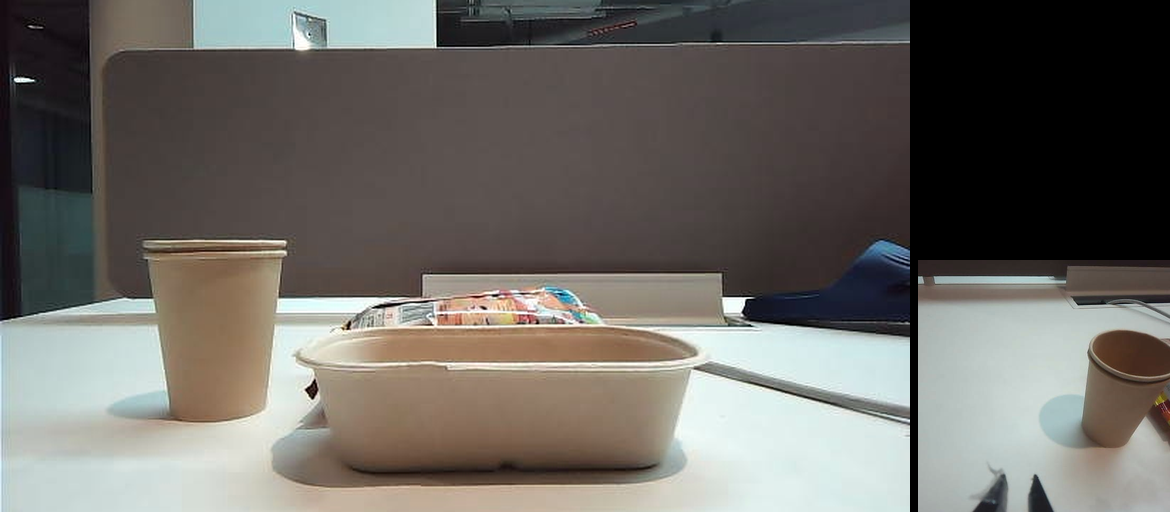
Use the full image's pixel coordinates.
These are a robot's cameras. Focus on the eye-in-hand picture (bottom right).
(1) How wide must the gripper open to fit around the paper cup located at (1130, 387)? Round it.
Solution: I'd say 0.07 m.
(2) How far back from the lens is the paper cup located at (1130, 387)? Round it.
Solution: It's roughly 0.18 m from the lens.
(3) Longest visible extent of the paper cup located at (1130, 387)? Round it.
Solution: Roughly 0.11 m at its longest.
